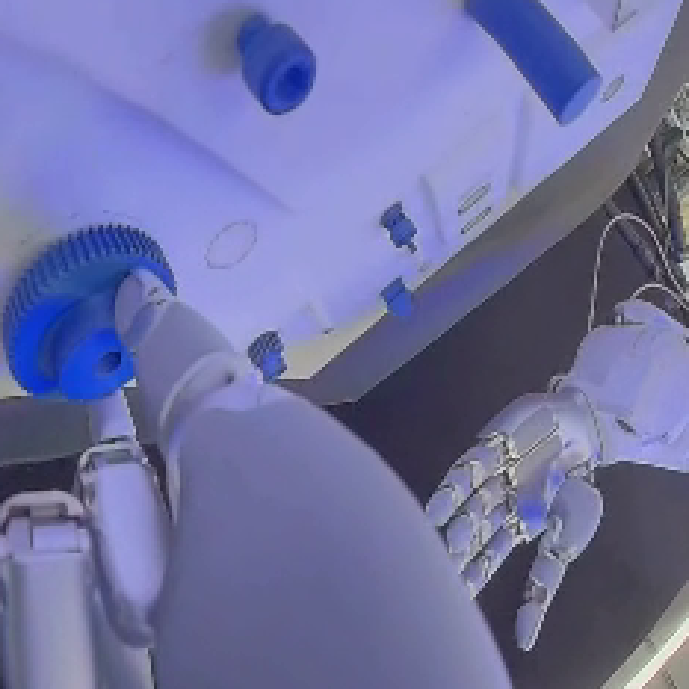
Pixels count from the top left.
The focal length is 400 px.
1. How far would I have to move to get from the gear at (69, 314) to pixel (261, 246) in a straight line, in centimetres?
9 centimetres
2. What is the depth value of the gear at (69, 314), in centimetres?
10 centimetres
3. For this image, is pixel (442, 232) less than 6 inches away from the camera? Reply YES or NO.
NO
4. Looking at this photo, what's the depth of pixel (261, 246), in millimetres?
169 millimetres
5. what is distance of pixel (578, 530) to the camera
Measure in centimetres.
27 centimetres
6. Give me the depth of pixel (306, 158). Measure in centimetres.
13 centimetres
